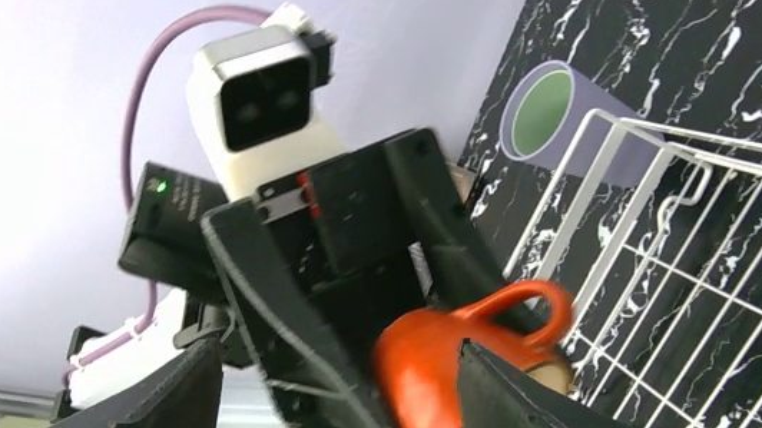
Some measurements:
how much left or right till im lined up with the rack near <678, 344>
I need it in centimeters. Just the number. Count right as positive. 27.0
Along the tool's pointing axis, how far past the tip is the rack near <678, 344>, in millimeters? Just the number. 161
